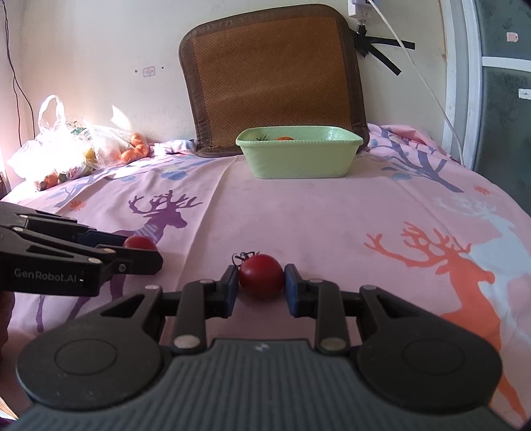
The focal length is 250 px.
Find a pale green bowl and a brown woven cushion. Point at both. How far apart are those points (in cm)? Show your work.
Pale green bowl: at (319, 152), depth ≈ 28.7 cm
Brown woven cushion: at (281, 66), depth ≈ 44.9 cm
Difference in the image plane ≈ 23.4 cm
Depth difference = 44.9 − 28.7 = 16.2 cm
Distance = √(difference in the image plane² + depth difference²) = √(23.4² + 16.2²) = 28.5 cm
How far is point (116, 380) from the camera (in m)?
0.038
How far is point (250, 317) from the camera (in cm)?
13.3
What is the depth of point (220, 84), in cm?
48.0
